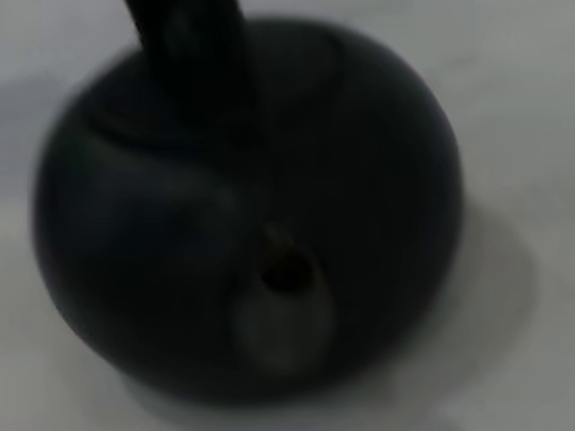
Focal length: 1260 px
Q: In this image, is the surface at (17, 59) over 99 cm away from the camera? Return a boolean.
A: False
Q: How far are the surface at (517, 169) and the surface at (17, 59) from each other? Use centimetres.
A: 27.8 cm
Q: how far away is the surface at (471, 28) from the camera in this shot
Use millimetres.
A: Somewhere near 554 mm.
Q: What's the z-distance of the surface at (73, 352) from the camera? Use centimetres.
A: Roughly 42.4 cm from the viewpoint.
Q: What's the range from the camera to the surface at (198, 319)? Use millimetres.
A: Depth: 341 mm.
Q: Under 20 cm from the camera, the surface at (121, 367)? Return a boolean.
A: False
